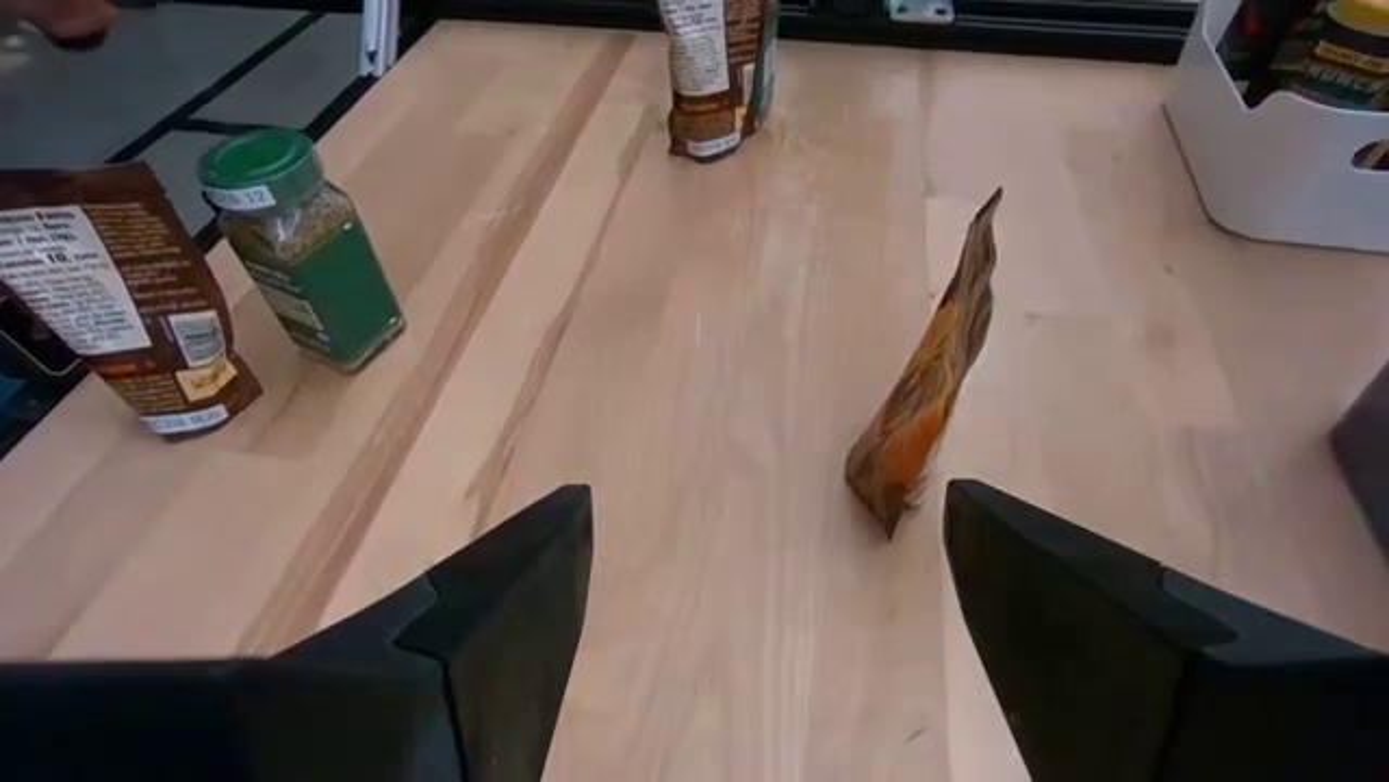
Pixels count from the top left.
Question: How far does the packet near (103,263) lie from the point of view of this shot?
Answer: ~28 centimeters

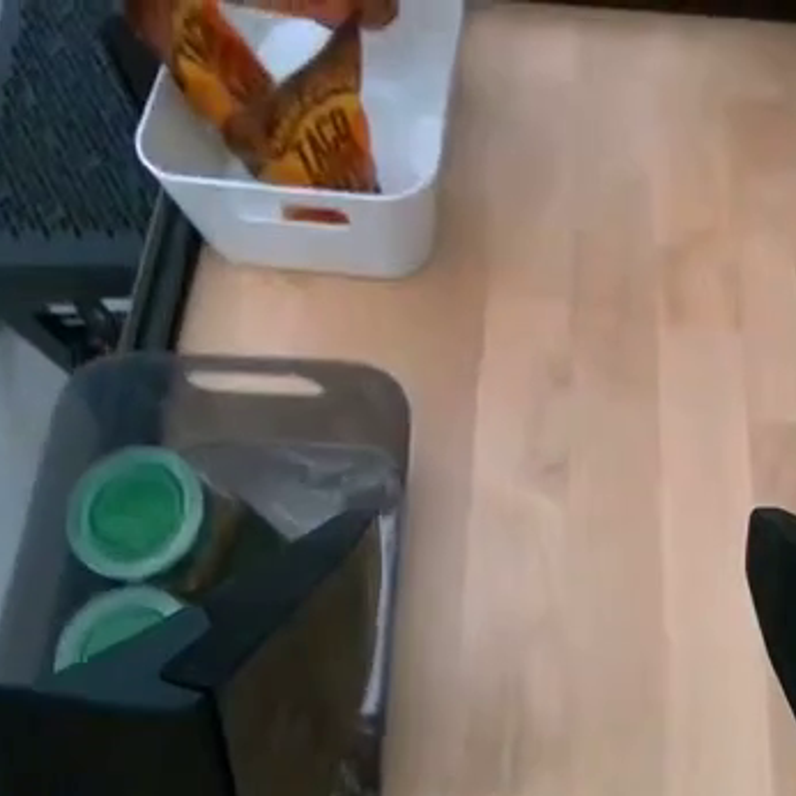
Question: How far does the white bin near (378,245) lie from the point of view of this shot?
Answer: ~37 centimeters

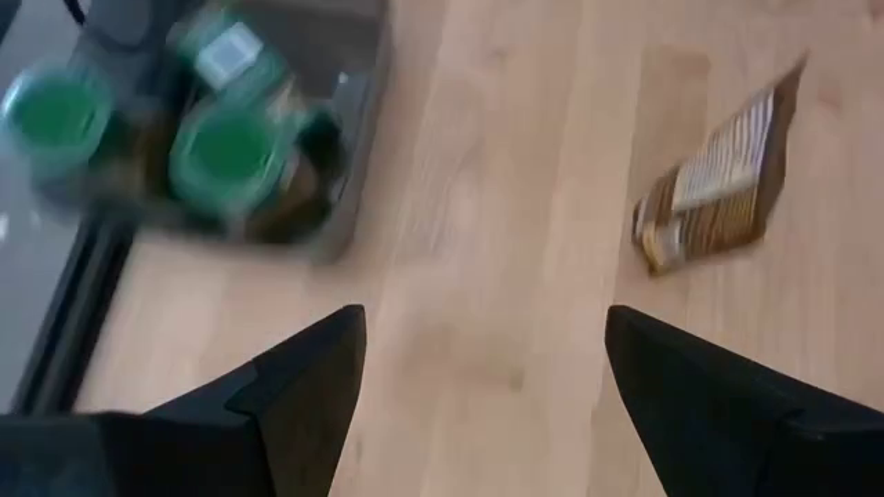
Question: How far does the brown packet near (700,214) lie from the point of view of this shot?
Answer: ~21 centimeters

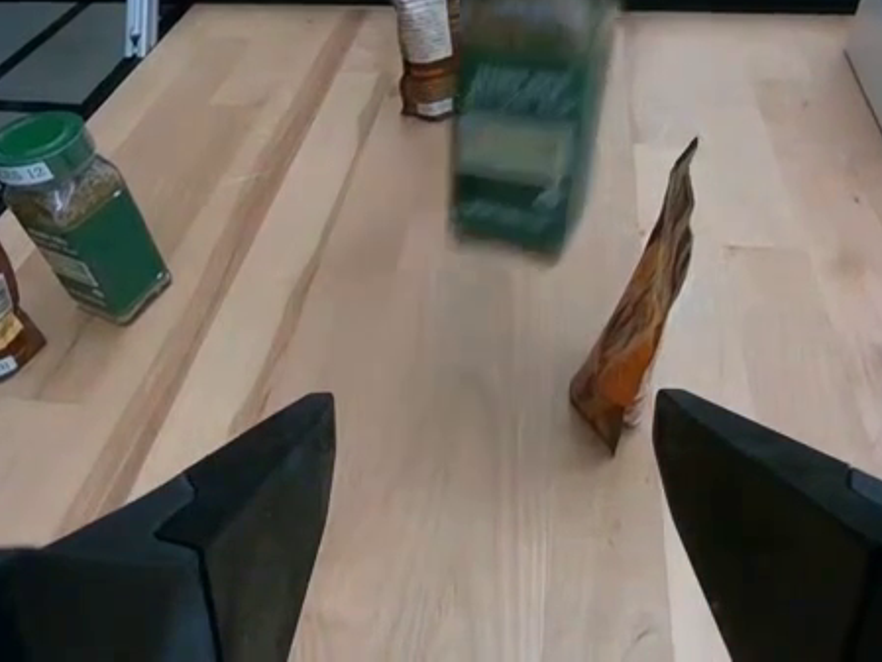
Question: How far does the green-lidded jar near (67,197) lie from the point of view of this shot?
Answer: ~29 centimeters

